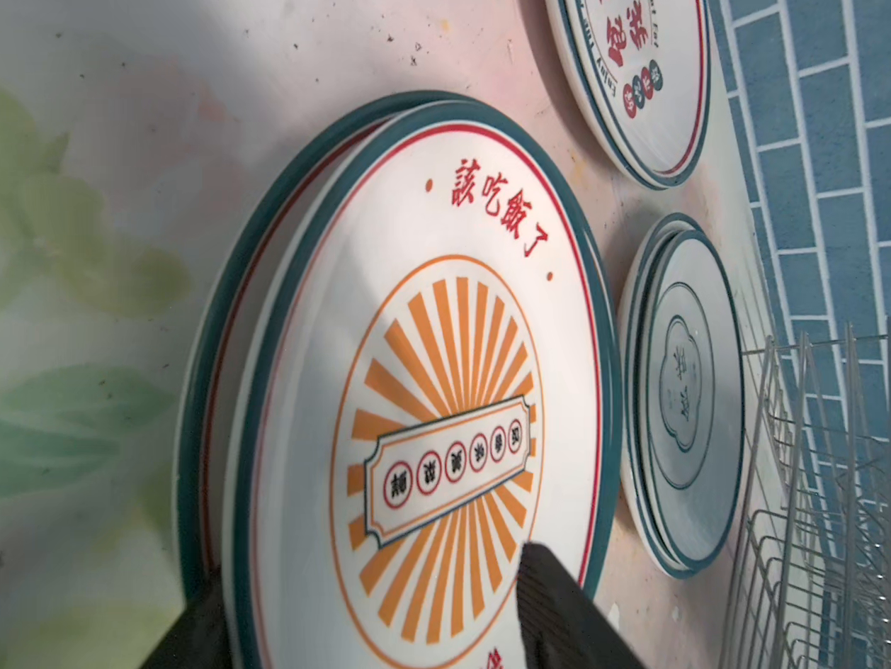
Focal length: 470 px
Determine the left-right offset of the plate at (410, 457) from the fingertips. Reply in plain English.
The lateral shift required before the jaws line up with the plate at (410, 457) is 0.009 m right.
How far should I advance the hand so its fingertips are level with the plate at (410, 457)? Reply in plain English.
The axial distance from the jaws to the plate at (410, 457) is 0.044 m.
